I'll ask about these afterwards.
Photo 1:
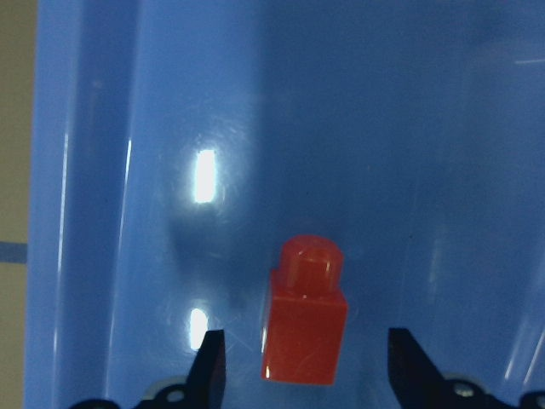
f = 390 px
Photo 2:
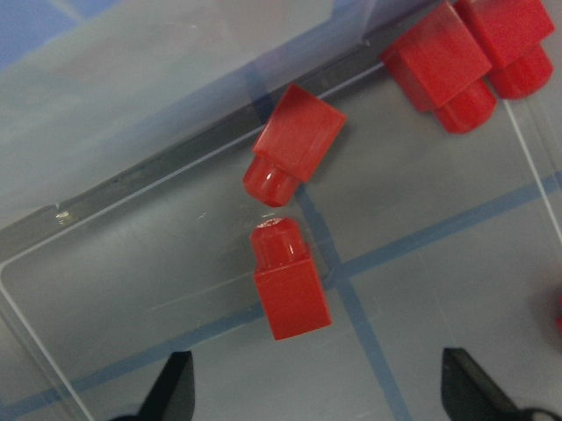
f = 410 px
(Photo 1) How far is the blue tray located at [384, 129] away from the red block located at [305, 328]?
96 mm.
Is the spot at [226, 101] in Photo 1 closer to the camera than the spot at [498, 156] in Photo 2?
Yes.
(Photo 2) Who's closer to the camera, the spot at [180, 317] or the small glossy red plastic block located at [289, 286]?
The small glossy red plastic block located at [289, 286].
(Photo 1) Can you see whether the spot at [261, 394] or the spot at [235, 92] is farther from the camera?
The spot at [261, 394].
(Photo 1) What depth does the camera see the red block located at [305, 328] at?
167 mm.
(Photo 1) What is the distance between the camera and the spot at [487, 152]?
184 mm.
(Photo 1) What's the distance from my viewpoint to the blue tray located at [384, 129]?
181 mm.
